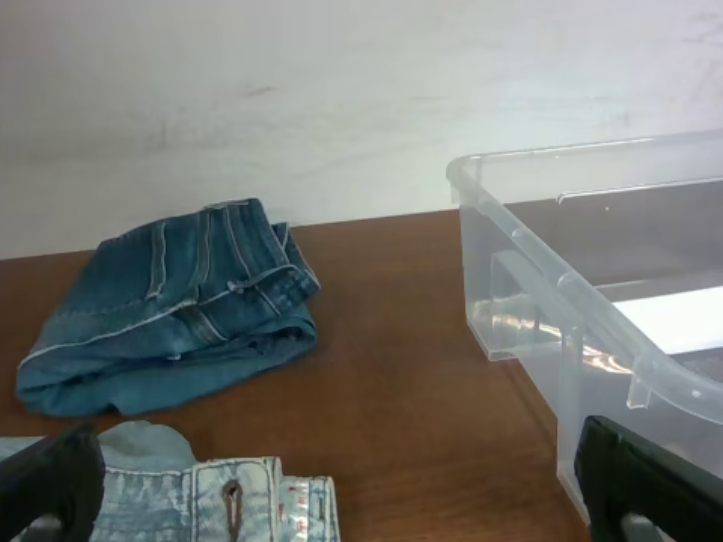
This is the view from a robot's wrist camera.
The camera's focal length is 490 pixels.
(1) How far does the camera sit from the spot at pixel (470, 194) (inches)? Reply in plain English.
Solution: 12.3 inches.
(2) Depth of the spot at pixel (74, 478) from the viewer (inches)? Reply in plain English.
Solution: The spot at pixel (74, 478) sits about 3.3 inches away.
(3) Which has the larger depth value, the spot at pixel (579, 283) or the spot at pixel (543, 229)? Reply in plain English.
Solution: The farther one is the spot at pixel (543, 229).
(4) Give me the range from the camera to the spot at pixel (292, 223). [inches] Reply in plain English.
Solution: It's roughly 24.1 inches from the lens.
(5) Find the depth of the spot at pixel (600, 188). [inches] Reply in plain English.
Solution: About 16.1 inches.
(6) Checking: how far is the spot at pixel (115, 181) from my camera right now (inches)? Reply in plain English.
Solution: The spot at pixel (115, 181) sits about 21.6 inches away.
(7) I'm wondering how far the spot at pixel (543, 229) is from the spot at pixel (74, 478). [inches] Reply in plain English.
Solution: About 15.6 inches apart.
